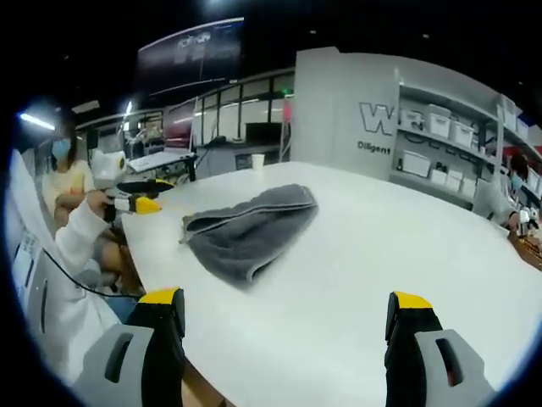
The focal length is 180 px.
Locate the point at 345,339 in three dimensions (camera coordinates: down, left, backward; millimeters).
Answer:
(159, -80, -169)

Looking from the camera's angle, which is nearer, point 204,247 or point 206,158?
point 204,247

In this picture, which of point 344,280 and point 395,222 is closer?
point 344,280

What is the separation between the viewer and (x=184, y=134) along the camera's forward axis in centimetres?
64.0

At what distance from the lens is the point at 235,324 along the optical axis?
0.617 feet

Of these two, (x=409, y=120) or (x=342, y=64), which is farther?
(x=342, y=64)

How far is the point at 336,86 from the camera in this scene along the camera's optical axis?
88.15 inches

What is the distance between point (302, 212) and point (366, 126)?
2.54 meters

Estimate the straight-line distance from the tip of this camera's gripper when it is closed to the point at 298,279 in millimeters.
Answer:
155

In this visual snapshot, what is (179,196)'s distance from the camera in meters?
0.57

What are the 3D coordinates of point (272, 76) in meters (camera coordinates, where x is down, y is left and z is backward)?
(-2.972, 0.194, -3.166)

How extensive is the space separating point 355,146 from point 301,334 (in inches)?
110.85

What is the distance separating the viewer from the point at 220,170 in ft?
8.01

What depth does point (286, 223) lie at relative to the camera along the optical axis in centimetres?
40.7

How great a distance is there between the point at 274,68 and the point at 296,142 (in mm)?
1830

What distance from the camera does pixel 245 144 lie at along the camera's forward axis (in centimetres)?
268.4

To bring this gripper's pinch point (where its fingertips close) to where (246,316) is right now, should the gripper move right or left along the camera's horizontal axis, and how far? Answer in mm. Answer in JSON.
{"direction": "left", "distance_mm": 57}

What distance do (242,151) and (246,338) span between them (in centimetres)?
242.1

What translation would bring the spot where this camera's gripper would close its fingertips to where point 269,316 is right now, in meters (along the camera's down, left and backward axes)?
(0.082, 0.026, -0.077)

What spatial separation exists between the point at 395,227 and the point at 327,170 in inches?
29.78

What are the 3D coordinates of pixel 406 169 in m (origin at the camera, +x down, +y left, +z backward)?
(-0.536, -1.621, -1.853)

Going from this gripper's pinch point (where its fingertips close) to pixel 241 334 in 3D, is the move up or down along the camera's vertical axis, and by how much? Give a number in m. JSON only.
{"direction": "down", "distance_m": 0.094}

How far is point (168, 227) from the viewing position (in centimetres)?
38.1

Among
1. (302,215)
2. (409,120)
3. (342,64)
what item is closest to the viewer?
(302,215)

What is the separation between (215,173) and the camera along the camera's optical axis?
2510mm

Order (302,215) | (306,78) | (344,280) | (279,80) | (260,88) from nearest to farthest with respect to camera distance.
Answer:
(344,280) → (302,215) → (306,78) → (279,80) → (260,88)

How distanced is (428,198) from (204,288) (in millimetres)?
1104
